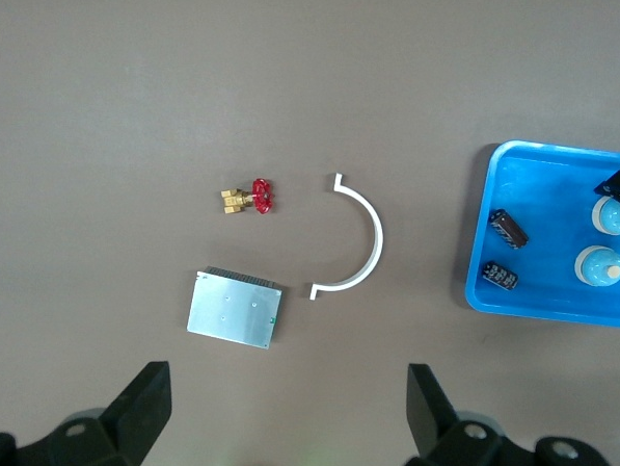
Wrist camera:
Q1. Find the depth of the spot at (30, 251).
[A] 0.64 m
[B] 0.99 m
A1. [A]

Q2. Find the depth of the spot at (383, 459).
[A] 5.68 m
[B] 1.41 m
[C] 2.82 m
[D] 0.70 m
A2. [D]

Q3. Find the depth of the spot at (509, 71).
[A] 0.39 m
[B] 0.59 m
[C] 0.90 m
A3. [B]

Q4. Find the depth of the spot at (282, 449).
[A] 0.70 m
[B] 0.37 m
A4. [A]

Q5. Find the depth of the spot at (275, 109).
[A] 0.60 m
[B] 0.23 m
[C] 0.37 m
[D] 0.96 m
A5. [A]

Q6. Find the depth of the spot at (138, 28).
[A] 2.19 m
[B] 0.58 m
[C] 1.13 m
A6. [B]

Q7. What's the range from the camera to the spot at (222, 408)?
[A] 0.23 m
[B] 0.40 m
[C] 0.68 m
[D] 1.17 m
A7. [C]

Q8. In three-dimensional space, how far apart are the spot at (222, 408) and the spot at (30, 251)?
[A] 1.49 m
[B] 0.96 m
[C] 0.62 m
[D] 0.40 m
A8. [D]

